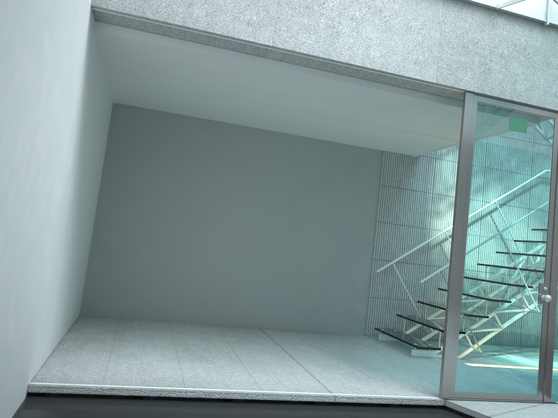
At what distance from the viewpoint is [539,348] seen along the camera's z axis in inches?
131

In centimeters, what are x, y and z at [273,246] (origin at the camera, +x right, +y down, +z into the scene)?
(-5, 55, 492)

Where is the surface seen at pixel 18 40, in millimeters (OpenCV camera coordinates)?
(-813, -476, 1507)

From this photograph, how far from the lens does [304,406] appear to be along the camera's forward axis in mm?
2827

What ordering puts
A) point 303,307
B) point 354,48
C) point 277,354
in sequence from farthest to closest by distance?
point 303,307, point 277,354, point 354,48

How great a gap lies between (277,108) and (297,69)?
96 cm

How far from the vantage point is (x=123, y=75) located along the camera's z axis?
12.2ft

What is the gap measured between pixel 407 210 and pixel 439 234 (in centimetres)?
42

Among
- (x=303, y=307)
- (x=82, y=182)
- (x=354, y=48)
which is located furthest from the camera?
(x=303, y=307)

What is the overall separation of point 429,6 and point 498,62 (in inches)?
24.9

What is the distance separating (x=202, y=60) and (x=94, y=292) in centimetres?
249

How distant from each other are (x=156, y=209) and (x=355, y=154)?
2.17 meters

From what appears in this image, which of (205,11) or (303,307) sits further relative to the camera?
(303,307)

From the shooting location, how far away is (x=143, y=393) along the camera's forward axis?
2.61m

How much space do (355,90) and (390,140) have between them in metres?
1.52

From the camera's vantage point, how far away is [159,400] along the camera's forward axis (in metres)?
2.64

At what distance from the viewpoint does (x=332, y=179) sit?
5.14m

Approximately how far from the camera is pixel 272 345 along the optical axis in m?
4.08

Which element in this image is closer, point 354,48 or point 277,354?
point 354,48

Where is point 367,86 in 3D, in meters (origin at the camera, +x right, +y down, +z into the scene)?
(0.61, -0.73, 3.32)

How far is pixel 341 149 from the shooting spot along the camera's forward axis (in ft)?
17.0

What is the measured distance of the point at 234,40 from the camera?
2.91 meters

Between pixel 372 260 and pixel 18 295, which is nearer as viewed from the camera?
pixel 18 295
